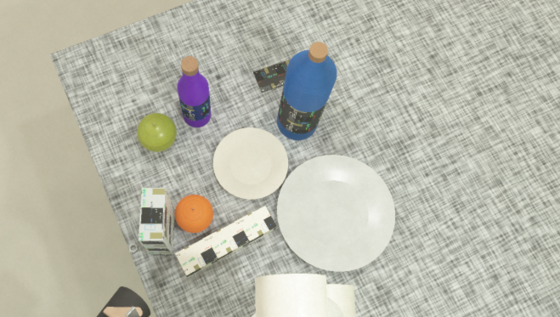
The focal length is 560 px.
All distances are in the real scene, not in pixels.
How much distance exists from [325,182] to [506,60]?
51.4 cm

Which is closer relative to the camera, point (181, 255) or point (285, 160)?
point (181, 255)

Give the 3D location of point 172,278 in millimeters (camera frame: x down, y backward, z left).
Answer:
(232, -1084, 209)

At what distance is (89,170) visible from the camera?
1865mm

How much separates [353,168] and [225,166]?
0.864ft

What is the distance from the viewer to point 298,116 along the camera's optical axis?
3.517ft

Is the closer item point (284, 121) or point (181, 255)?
point (181, 255)

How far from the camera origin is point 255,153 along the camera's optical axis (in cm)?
117.3

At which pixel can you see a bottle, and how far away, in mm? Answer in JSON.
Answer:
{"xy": [306, 92], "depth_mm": 970}

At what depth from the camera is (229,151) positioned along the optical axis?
3.820ft

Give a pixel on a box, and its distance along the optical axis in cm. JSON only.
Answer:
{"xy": [156, 221], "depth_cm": 94.3}

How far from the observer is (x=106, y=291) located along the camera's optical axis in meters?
1.75

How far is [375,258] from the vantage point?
111.1 cm

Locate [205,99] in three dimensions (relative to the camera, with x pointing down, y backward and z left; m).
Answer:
(-0.114, -1.071, 0.143)

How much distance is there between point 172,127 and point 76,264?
0.88 m

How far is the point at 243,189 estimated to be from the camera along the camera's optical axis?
1140 mm

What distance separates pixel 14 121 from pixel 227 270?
118.5 cm

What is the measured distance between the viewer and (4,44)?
77.94 inches

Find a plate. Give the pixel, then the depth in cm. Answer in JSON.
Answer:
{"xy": [336, 212], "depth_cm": 114.8}
